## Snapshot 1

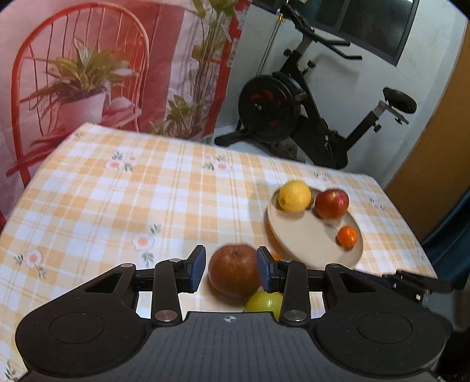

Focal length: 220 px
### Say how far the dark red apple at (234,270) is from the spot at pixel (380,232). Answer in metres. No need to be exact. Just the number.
0.41

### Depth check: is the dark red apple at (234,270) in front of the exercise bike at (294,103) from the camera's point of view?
yes

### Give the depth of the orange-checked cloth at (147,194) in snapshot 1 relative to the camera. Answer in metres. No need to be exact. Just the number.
0.34

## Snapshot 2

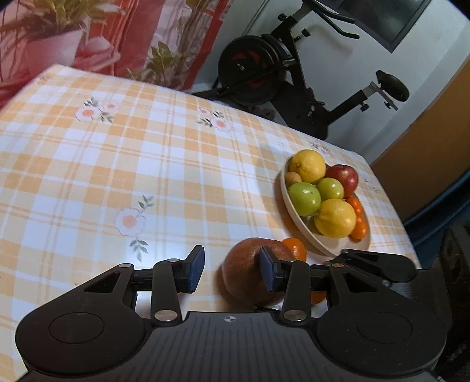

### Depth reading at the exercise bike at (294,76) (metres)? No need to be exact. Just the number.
1.11

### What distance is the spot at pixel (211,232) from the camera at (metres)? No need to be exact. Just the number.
0.22

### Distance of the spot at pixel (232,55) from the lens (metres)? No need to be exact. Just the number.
1.21

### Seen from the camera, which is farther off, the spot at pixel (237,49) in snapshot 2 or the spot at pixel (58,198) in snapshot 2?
spot at pixel (237,49) in snapshot 2

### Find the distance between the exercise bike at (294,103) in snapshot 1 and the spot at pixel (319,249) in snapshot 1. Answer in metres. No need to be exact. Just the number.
1.10

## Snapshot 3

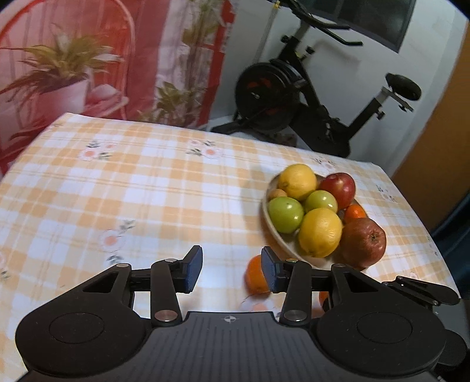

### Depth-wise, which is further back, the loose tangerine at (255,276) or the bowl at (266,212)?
bowl

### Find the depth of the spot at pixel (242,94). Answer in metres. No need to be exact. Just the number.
1.38

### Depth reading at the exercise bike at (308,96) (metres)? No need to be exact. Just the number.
1.12

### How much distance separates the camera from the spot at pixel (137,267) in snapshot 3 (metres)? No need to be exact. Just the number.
0.20

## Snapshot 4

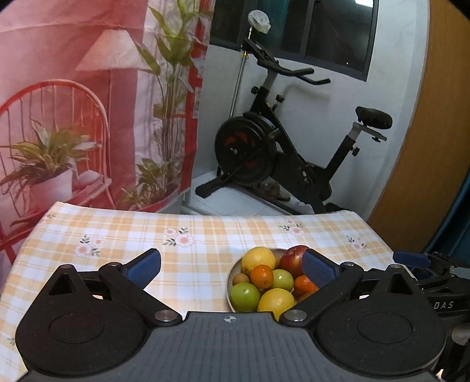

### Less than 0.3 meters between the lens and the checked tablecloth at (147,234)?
no

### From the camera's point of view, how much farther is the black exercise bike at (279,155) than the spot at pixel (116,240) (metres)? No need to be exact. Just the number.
0.94

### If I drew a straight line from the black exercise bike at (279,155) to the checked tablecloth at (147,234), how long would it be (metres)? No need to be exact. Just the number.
1.06

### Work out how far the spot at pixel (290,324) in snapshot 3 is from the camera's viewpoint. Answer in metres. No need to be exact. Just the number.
0.06

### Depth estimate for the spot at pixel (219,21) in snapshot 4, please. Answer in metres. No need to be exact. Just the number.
1.27

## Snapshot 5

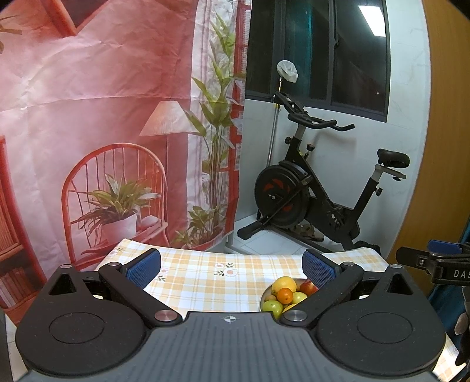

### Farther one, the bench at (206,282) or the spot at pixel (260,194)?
spot at pixel (260,194)

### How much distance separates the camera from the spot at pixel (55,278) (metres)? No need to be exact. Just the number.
0.07

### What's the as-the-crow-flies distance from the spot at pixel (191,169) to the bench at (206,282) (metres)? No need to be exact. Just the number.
0.51

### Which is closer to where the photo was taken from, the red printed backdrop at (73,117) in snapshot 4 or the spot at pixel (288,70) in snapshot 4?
red printed backdrop at (73,117) in snapshot 4

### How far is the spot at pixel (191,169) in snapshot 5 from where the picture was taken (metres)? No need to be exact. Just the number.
0.90

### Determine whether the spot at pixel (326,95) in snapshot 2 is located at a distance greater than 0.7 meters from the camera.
yes

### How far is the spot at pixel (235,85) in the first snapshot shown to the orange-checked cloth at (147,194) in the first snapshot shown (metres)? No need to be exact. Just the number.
1.37

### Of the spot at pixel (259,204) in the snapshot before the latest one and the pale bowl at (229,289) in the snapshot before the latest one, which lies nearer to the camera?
pale bowl at (229,289) in the snapshot before the latest one

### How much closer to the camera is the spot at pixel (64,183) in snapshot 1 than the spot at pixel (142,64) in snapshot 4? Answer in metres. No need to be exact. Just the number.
0.27

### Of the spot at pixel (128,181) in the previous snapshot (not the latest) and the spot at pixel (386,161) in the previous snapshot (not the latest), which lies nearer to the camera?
spot at pixel (128,181) in the previous snapshot (not the latest)

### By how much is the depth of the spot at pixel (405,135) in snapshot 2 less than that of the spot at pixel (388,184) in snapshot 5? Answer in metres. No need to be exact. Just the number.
0.54

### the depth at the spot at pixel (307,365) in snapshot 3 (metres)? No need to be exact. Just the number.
0.04

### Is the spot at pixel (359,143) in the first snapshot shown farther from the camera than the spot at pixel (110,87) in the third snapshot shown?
yes

